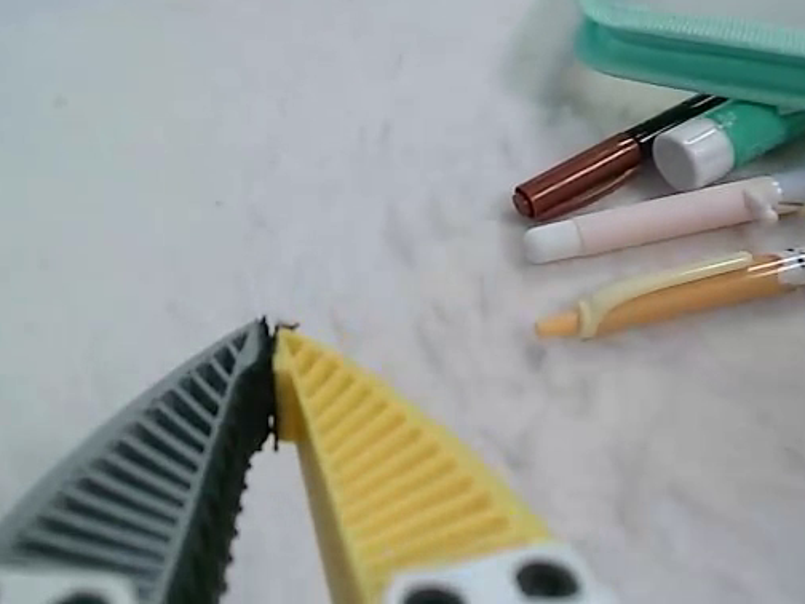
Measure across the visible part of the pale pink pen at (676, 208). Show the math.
True size ≈ 1.2 cm
Edges: (674, 193), (682, 235)
Size in the image = √((682 - 674)² + (235 - 193)²) = 43 px
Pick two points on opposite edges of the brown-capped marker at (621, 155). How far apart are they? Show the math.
True size ≈ 1.2 cm
Edges: (612, 137), (630, 172)
Size in the image = √((630 - 612)² + (172 - 137)²) = 39 px
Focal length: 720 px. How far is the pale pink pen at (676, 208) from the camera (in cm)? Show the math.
Depth = focal length × true size / size in the image = 720 × 1.2 / 43 = 20.1 cm
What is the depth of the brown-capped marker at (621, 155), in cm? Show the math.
Depth = focal length × true size / size in the image = 720 × 1.2 / 39 = 22.2 cm
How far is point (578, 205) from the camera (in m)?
0.221
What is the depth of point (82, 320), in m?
0.246
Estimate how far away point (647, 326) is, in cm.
19.7
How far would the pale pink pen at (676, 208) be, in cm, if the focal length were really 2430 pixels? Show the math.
Depth = focal length × true size / size in the image = 2430 × 1.2 / 43 = 67.8 cm
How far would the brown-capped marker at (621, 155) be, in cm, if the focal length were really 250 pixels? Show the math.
Depth = focal length × true size / size in the image = 250 × 1.2 / 39 = 7.7 cm
